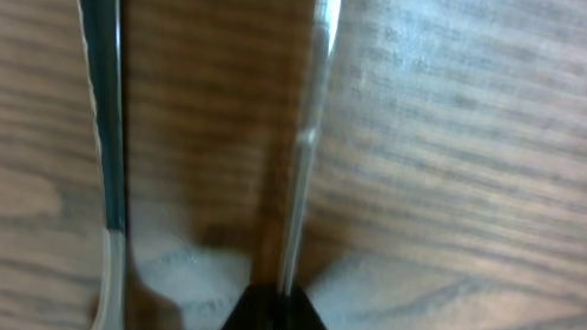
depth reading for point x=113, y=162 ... 8.4 cm
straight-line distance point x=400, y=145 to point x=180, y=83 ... 4.8 cm
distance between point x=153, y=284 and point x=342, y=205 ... 5.1 cm
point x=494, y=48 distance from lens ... 7.7 cm
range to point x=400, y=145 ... 8.3 cm
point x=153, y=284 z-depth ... 9.5 cm
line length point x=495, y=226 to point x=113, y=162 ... 8.8 cm
